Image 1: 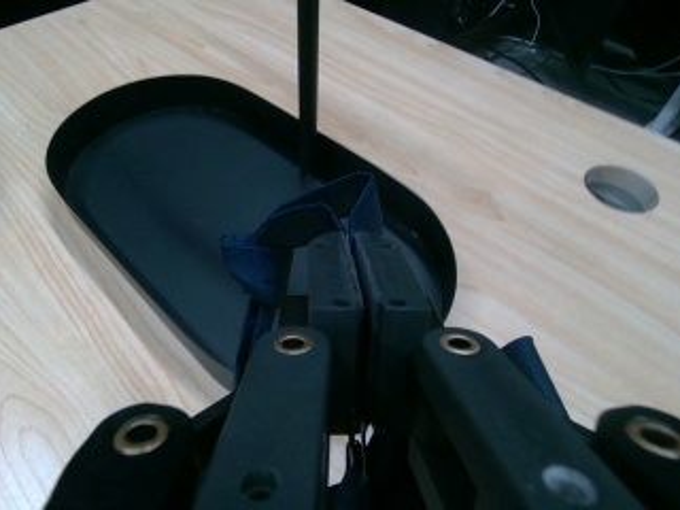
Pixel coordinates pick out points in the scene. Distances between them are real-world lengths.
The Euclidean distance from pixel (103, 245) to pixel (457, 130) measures 274 millimetres.
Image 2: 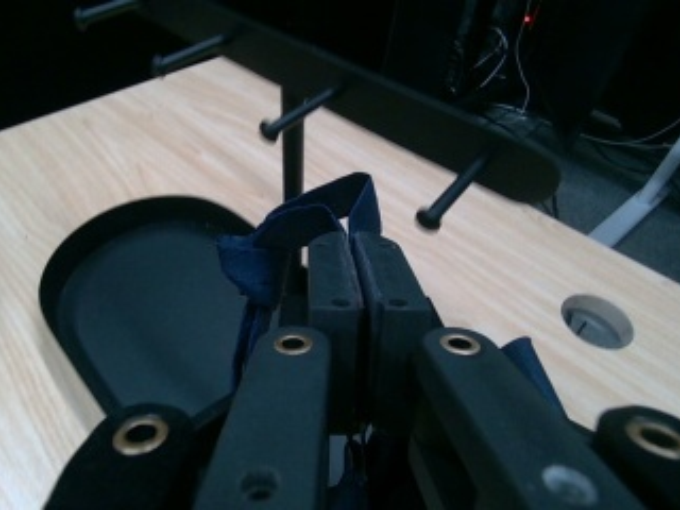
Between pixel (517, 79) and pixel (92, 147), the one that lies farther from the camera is pixel (517, 79).
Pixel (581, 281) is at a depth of 377 millimetres.
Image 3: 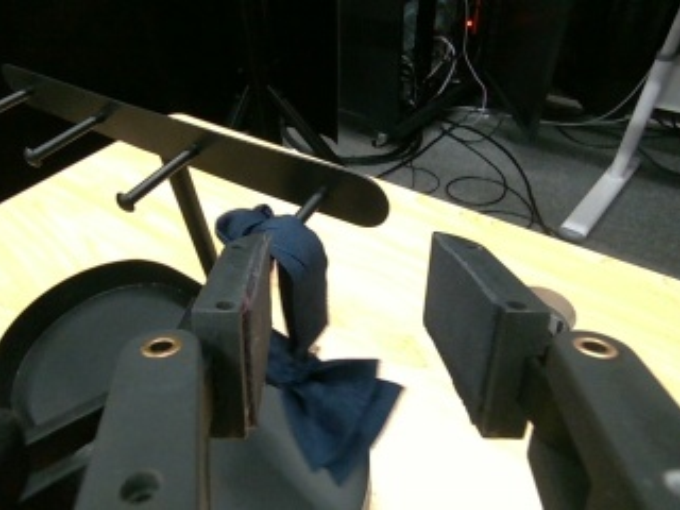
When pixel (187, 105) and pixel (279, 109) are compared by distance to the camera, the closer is pixel (187, 105).
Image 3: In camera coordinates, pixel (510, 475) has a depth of 266 millimetres.
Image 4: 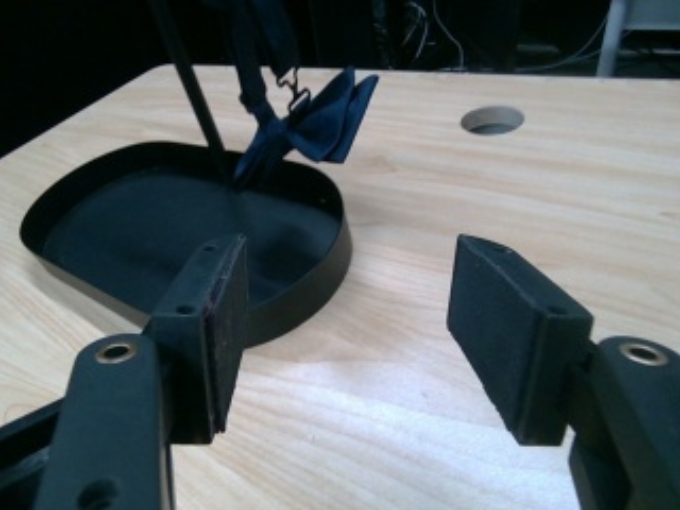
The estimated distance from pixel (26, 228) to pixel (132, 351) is 374 millimetres.
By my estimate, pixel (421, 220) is 315 millimetres from the camera.
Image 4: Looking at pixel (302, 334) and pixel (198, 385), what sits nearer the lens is pixel (198, 385).
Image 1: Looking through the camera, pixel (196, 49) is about 440 millimetres away.
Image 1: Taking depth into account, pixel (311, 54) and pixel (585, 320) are 213 millimetres apart.
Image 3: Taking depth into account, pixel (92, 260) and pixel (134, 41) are 735 millimetres apart.
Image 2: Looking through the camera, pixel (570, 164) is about 1633 millimetres away.
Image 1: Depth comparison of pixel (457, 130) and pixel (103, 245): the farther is pixel (457, 130).
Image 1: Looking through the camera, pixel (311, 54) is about 254 millimetres away.
